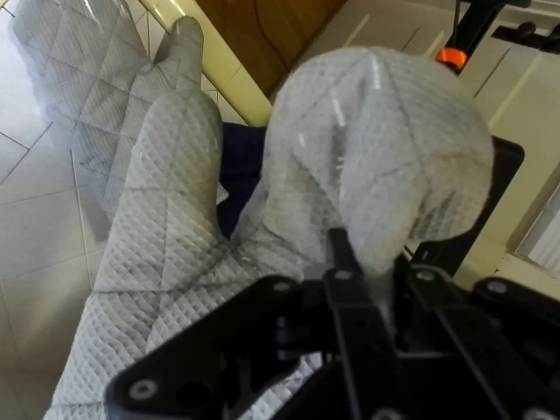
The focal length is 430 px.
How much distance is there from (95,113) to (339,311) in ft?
1.46

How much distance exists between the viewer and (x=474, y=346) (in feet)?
0.29

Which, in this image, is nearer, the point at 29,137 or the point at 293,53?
the point at 29,137

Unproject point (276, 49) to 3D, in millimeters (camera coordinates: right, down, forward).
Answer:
(-14, -669, 1783)

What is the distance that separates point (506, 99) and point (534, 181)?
1.035 feet

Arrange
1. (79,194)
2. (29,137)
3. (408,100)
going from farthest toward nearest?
(79,194) > (29,137) > (408,100)

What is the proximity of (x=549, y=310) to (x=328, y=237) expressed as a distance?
2.89 inches

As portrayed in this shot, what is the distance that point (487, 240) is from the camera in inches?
49.62

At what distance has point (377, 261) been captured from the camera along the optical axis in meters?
0.15

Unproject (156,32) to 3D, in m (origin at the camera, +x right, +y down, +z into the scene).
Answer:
(-0.154, -0.221, 0.534)

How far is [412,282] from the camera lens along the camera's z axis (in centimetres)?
12.4

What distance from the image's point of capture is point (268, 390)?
0.372 feet

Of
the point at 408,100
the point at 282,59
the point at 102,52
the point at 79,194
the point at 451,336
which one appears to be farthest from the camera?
the point at 282,59

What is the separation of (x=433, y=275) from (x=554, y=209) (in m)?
1.28

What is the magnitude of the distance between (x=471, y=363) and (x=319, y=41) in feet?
6.58

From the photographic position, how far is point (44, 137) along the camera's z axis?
503 mm

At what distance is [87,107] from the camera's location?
1.524 feet

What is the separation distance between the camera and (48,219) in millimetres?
550

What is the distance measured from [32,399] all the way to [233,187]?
40.2 centimetres

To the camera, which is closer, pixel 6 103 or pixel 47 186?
pixel 6 103

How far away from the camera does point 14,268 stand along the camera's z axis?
0.55 meters

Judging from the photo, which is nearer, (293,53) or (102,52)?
(102,52)

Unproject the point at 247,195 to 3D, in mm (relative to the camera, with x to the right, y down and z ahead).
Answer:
(-47, -21, 614)
